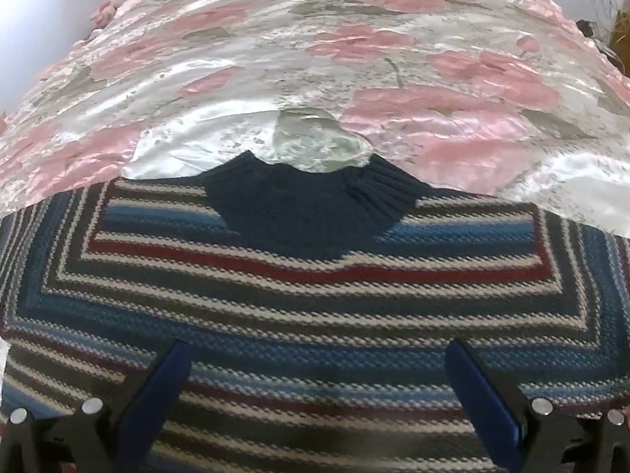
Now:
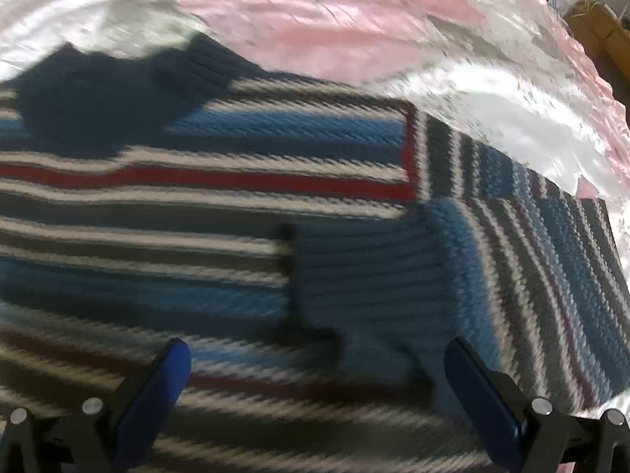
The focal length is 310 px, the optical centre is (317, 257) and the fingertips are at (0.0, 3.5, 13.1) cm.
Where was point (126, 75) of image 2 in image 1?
[323, 189]
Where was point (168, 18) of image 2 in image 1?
[337, 136]
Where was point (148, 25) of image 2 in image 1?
[320, 142]
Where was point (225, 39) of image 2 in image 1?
[390, 158]
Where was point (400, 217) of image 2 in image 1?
[543, 290]
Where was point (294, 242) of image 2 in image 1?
[481, 317]
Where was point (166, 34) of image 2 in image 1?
[341, 152]
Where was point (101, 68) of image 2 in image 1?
[295, 180]
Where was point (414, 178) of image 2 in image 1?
[546, 261]
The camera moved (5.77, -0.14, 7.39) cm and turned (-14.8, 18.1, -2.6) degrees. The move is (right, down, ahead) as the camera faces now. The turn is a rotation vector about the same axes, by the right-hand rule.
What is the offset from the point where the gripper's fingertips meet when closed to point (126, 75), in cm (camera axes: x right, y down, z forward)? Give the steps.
In image 1: (323, 189)
Lens distortion: too large to triangulate
Depth by eye ~ 15.0 cm
Right of the camera ~ -12.6 cm
Down from the camera ~ -12.1 cm
From the fingertips = (right, down, depth) - fingertips = (-12.6, -12.1, 15.0) - (0.0, 3.5, 13.1) = (-12.6, -15.6, 1.9) cm
Would closing now pinch that exact spot? no
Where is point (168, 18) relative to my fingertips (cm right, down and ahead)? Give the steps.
In image 1: (337, 136)
Lens distortion: too large to triangulate
Depth by eye ~ 16.7 cm
Right of the camera ~ -11.6 cm
Down from the camera ~ -18.7 cm
From the fingertips = (right, down, depth) - fingertips = (-11.6, -18.7, 16.7) - (0.0, 3.5, 13.1) = (-11.6, -22.2, 3.6) cm
Would closing now pinch that exact spot? no
